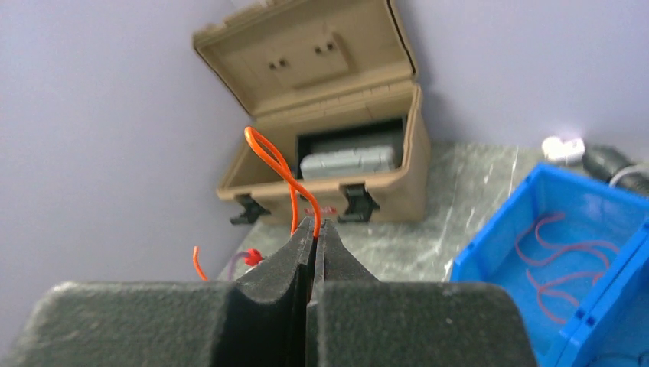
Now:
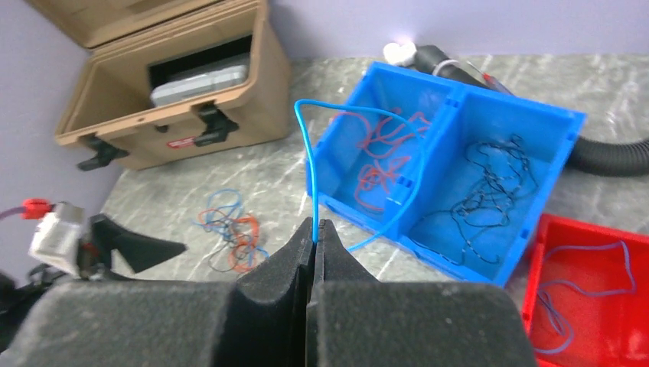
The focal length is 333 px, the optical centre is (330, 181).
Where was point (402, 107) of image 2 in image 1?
[565, 210]
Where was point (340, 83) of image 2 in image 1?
[486, 172]
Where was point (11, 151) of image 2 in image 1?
[184, 198]
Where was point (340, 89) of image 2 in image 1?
[485, 179]
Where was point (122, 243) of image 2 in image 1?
hidden
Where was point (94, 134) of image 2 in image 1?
[249, 194]
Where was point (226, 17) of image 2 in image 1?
[378, 100]
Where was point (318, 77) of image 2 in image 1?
[460, 162]
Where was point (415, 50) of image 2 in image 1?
[585, 149]
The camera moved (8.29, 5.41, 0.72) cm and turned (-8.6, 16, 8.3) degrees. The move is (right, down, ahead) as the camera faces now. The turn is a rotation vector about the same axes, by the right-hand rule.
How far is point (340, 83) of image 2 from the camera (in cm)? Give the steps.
Same point in image 1: (486, 172)
Lens distortion: small
Corrected for the turn = (486, 172) rotated by (8.6, -16, -8.3) degrees = (379, 109)
Parallax in x = 379 - 340 = 39 px
Pixels from centre = 379 - 330 = 49 px
Depth = (focal length * move right - pixels from centre * move ahead) / parallax = (333 * 8.29 - 49 * 0.72) / 39 = (2760.57 - 35.28) / 39 = 2725.29 / 39 = 69.9 cm
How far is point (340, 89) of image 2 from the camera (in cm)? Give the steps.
Same point in image 1: (485, 179)
Lens distortion: small
Corrected for the turn = (485, 179) rotated by (8.6, -16, -8.3) degrees = (379, 116)
Parallax in x = 379 - 340 = 39 px
Pixels from centre = 379 - 330 = 49 px
Depth = (focal length * move right - pixels from centre * move ahead) / parallax = (333 * 8.29 - 49 * 0.72) / 39 = (2760.57 - 35.28) / 39 = 2725.29 / 39 = 69.9 cm
